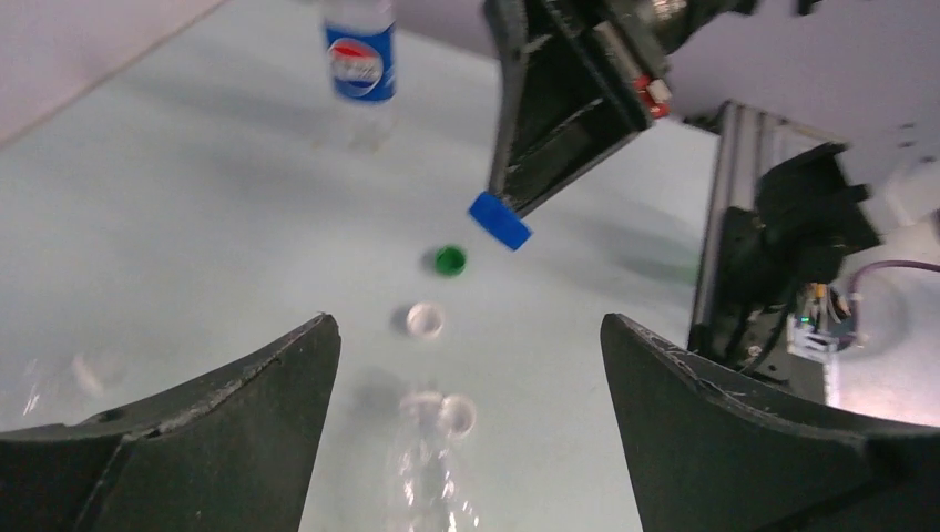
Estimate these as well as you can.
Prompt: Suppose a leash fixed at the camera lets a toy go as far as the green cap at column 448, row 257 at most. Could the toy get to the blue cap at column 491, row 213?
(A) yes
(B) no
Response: (A)

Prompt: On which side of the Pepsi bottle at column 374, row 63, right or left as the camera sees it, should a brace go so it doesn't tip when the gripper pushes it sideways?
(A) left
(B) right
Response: (A)

